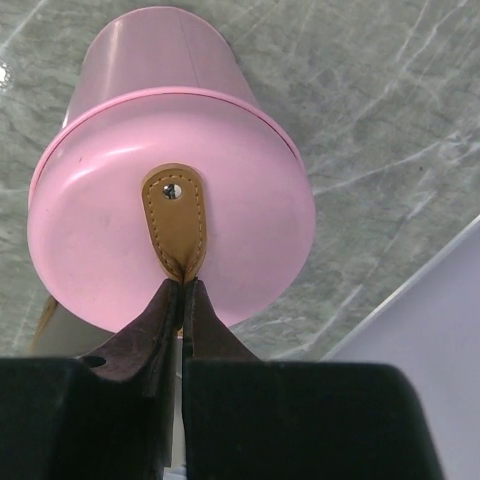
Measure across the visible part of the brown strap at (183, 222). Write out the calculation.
Real span ≈ 1.9 cm
Opposite edges: (148, 226), (205, 220)
Span in pixels = sqrt((205 - 148)^2 + (226 - 220)^2) = 57 px
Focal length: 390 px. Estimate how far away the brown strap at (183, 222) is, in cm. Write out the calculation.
Depth = focal length * real span / span in pixels = 390 * 1.9 / 57 = 13.0 cm
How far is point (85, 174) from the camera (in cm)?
12.4
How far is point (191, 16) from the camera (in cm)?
23.9
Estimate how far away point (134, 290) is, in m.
0.152
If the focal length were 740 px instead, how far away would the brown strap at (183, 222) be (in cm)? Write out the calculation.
Depth = focal length * real span / span in pixels = 740 * 1.9 / 57 = 24.7 cm
